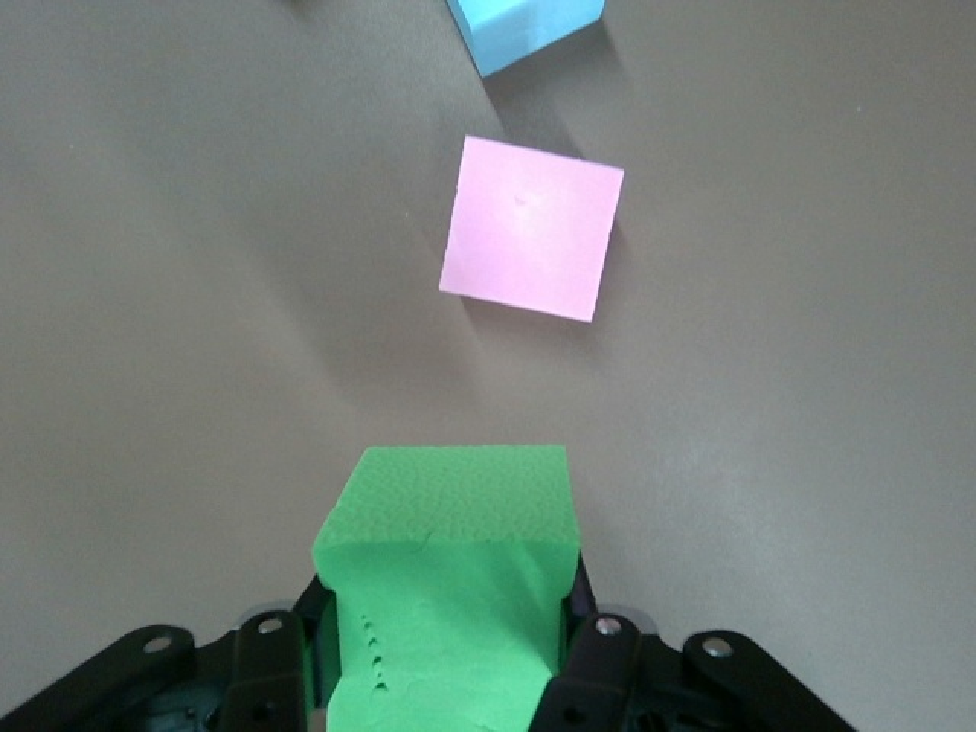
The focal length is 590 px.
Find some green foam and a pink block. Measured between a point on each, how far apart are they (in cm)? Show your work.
Green foam: pixel (446, 552), depth ≈ 12.4 cm
Pink block: pixel (534, 212), depth ≈ 22.9 cm
Offset in the image plane ≈ 10.3 cm
Depth offset = 22.9 − 12.4 = 10.5 cm
Distance = √(offset in the image plane² + depth offset²) = √(10.3² + 10.5²) = 14.7 cm
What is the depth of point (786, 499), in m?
0.307
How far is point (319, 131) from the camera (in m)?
0.284
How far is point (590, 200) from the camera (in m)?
0.227
